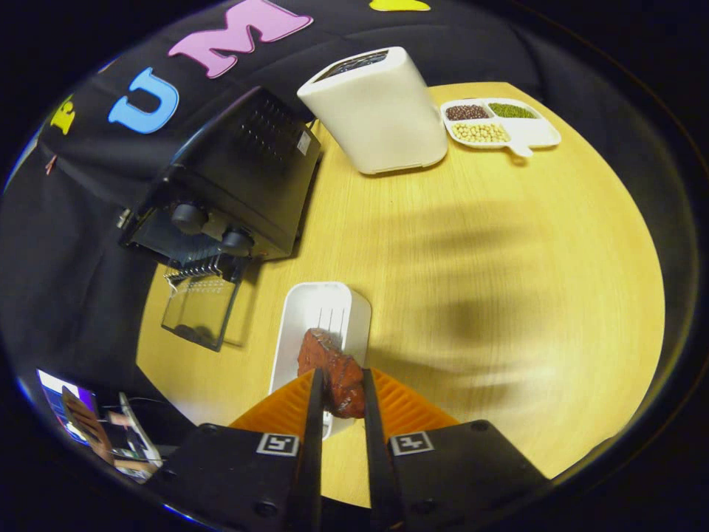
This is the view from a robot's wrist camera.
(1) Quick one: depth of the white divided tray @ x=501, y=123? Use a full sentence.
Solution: The distance between the camera and the white divided tray @ x=501, y=123 comes out to 21.1 centimeters.
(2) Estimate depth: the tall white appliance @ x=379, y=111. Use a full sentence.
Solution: The depth of the tall white appliance @ x=379, y=111 is 18.8 centimeters.
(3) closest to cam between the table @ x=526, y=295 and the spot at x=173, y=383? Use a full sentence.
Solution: When the table @ x=526, y=295 and the spot at x=173, y=383 are compared by distance to the camera, the closer is the table @ x=526, y=295.
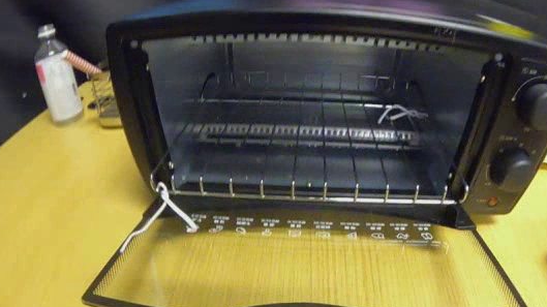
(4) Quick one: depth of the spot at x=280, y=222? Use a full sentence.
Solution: The distance between the camera and the spot at x=280, y=222 comes out to 29.0 centimeters.
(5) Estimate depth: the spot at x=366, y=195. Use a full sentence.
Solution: The depth of the spot at x=366, y=195 is 26.6 centimeters.
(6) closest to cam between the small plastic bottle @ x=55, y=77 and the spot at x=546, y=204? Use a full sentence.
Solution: When the small plastic bottle @ x=55, y=77 and the spot at x=546, y=204 are compared by distance to the camera, the closer is the spot at x=546, y=204.
